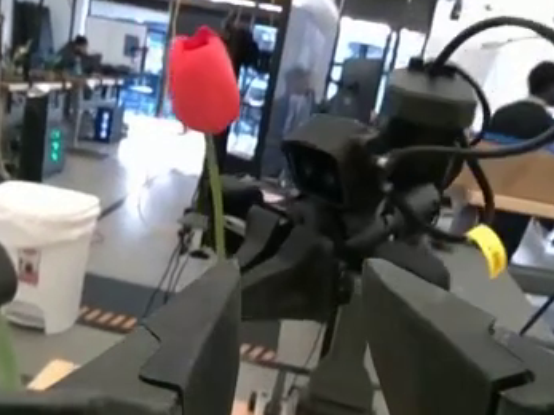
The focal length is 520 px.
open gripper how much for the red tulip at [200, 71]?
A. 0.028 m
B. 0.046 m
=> A. 0.028 m
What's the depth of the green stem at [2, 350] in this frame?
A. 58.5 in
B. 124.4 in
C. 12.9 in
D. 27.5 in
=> C. 12.9 in
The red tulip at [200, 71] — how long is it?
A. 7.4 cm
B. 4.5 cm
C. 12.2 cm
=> B. 4.5 cm
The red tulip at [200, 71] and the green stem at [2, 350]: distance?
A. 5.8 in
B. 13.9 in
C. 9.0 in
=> C. 9.0 in
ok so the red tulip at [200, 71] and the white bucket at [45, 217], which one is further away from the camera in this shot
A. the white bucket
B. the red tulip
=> A. the white bucket
